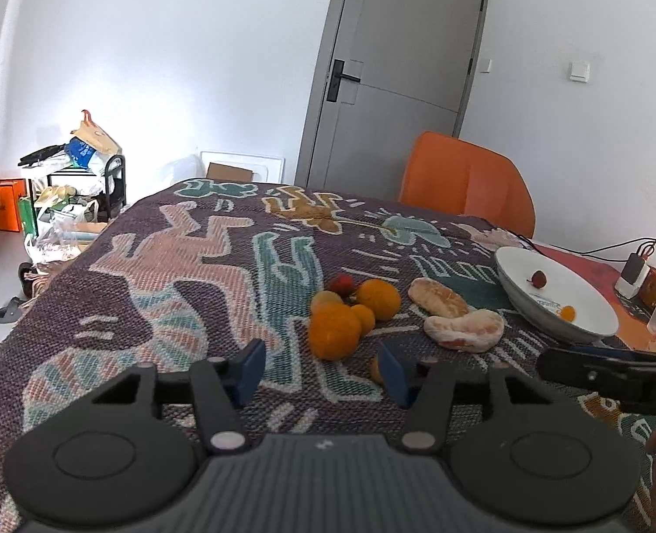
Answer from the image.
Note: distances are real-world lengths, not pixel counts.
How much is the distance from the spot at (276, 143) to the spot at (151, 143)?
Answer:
Around 0.70m.
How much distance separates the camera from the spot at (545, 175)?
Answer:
Around 1.06m.
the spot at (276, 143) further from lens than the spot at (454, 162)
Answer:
Yes.
